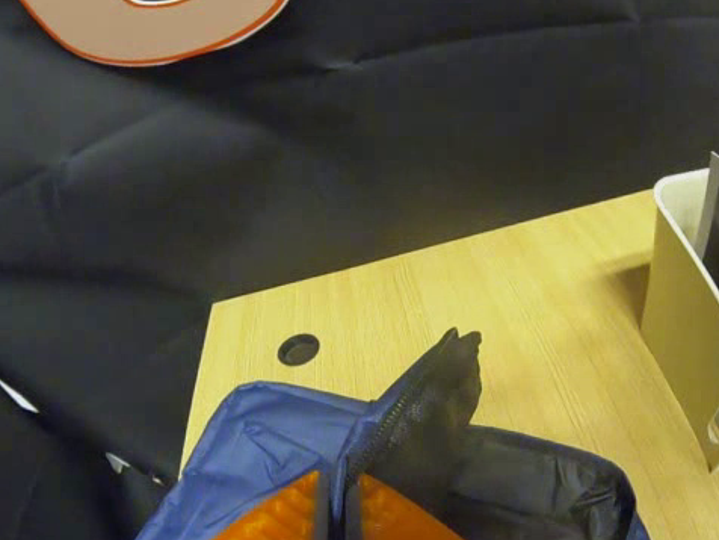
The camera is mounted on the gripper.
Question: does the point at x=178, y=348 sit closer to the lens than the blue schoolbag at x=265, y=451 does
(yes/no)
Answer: No

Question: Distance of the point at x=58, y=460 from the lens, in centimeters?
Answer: 61.2 centimeters

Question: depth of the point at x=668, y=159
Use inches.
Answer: 23.7 inches

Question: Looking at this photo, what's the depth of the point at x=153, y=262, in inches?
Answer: 25.1 inches

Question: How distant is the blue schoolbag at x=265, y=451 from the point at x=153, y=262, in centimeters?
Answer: 38.4 centimeters

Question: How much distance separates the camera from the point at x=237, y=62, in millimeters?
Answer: 448 millimeters

